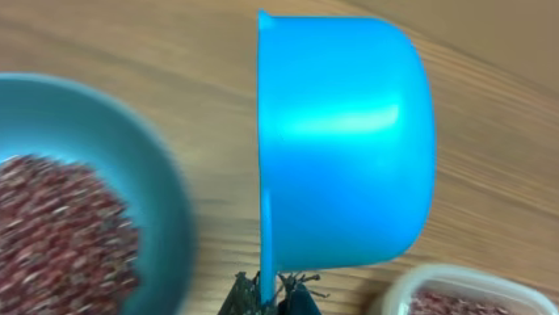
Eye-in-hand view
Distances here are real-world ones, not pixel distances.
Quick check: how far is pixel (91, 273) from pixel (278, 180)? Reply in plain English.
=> The distance from pixel (91, 273) to pixel (278, 180) is 18 centimeters.
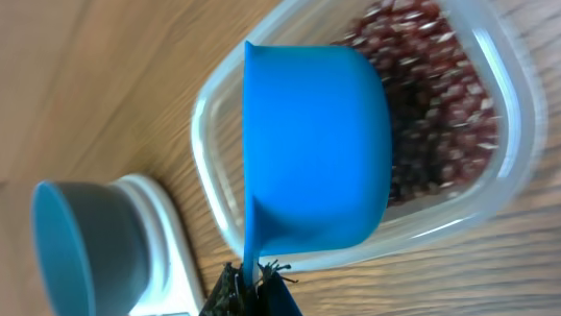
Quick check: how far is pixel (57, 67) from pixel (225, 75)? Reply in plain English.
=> The distance from pixel (57, 67) to pixel (225, 75) is 51 centimeters.
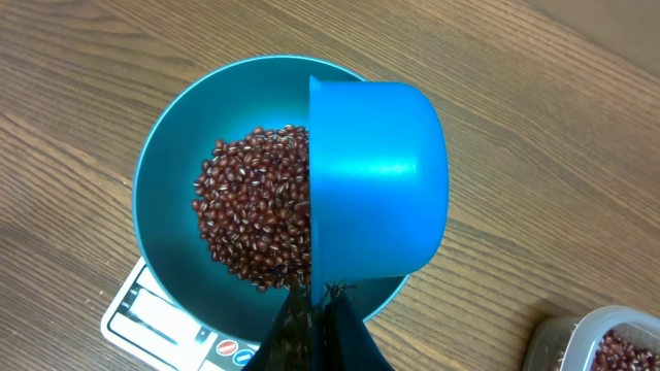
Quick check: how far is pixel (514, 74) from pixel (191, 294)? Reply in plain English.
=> The distance from pixel (514, 74) to pixel (191, 294) is 36 centimeters.
